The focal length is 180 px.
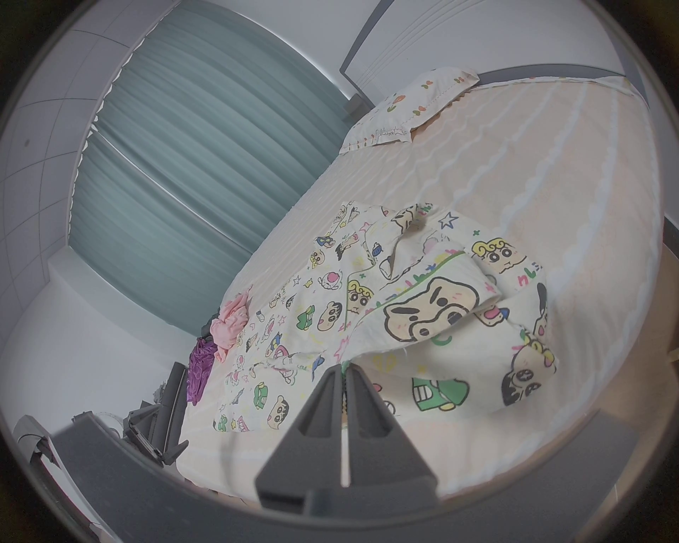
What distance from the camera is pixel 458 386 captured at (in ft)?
0.32

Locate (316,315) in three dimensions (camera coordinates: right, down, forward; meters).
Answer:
(-0.035, 0.068, 0.281)

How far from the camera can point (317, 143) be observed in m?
1.38

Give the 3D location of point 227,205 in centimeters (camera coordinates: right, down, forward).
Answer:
(-100.2, -60.1, 144.0)

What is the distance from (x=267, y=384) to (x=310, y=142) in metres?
1.70

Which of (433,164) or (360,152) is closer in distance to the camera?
(433,164)

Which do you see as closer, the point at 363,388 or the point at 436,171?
the point at 363,388

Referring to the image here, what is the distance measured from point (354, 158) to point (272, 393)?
873mm

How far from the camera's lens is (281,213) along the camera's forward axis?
1.60 m

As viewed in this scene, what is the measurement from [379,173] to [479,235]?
0.36 metres

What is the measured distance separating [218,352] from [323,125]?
174.4cm

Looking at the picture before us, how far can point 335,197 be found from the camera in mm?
592

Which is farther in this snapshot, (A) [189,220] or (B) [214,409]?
(A) [189,220]

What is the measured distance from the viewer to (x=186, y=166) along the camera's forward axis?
1.16 meters

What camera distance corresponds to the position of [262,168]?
136.8cm

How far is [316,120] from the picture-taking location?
1.27 metres

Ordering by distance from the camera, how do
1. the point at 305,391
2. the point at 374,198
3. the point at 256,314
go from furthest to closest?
1. the point at 256,314
2. the point at 374,198
3. the point at 305,391

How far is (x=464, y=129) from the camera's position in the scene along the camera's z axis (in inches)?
10.51

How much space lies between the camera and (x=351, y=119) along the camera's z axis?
131.8cm

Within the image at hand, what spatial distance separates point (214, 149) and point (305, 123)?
31.30 inches

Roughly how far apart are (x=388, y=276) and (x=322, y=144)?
5.325 feet

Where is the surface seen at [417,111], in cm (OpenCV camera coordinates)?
(22.1, -45.1, 38.9)

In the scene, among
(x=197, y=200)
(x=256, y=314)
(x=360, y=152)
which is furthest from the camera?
(x=197, y=200)
